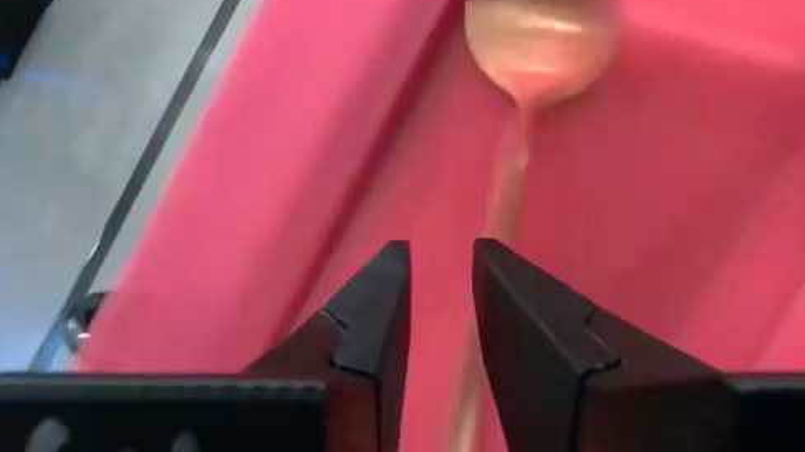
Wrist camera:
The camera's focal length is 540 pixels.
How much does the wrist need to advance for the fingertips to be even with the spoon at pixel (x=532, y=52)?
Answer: Roughly 2.2 inches.
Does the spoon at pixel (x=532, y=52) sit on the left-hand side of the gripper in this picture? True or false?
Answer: False
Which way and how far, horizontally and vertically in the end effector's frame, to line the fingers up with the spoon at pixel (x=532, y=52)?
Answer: Right by 1.0 inches; up by 1.4 inches.
